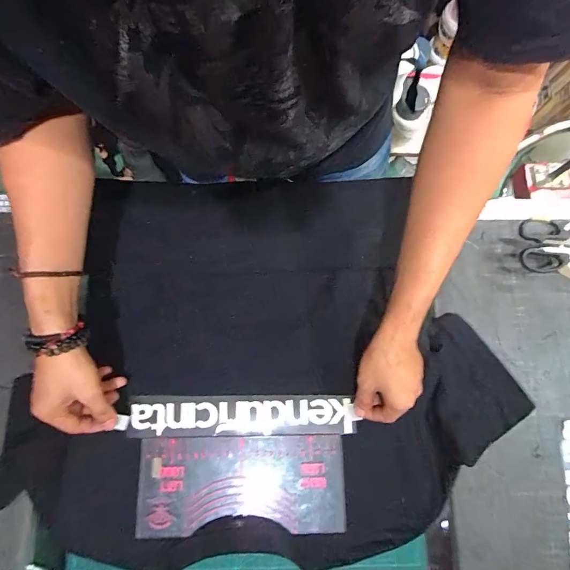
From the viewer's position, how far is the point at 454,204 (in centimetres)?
32.9

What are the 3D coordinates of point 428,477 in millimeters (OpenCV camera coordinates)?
(186, 249, 467)

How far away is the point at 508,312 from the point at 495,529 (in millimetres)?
288

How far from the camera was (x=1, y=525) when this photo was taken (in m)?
0.471

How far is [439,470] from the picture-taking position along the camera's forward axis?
18.48 inches

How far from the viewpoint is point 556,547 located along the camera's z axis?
0.466m

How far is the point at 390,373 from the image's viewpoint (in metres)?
0.402

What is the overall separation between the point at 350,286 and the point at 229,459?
28.8cm

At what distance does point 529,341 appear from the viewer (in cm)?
51.9

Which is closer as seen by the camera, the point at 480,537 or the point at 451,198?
the point at 451,198

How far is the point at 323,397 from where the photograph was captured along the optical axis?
486mm

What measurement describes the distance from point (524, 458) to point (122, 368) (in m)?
0.556

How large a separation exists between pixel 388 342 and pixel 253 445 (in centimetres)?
23.0

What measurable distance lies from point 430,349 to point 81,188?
1.576ft

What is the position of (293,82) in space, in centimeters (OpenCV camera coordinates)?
(0.6, -15.0, 26.7)

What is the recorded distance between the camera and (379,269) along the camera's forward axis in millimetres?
531

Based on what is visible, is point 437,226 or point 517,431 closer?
point 437,226

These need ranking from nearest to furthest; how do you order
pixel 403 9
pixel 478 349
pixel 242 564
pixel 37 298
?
pixel 403 9
pixel 37 298
pixel 242 564
pixel 478 349

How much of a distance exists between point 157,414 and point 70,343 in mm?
155

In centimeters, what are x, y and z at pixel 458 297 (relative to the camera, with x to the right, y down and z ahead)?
(25.3, 1.8, 52.4)

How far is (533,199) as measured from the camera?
606 mm

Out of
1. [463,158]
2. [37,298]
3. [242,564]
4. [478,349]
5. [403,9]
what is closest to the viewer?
[403,9]

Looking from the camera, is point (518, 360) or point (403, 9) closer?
point (403, 9)
